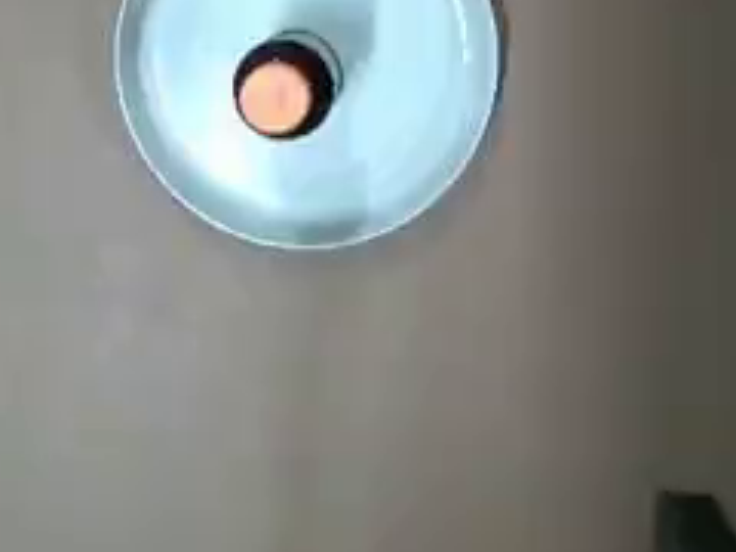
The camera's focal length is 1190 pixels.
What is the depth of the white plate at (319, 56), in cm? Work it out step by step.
Real size ≈ 18.5 cm
Endpoints: (115, 56), (498, 56)
Size in the image = 498 - 115 = 383 px
Distance = focal length × real size / size in the image = 1190 × 18.5 / 383 = 57.5 cm
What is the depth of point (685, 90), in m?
0.590
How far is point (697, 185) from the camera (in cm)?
59.6
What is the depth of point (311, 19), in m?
0.583
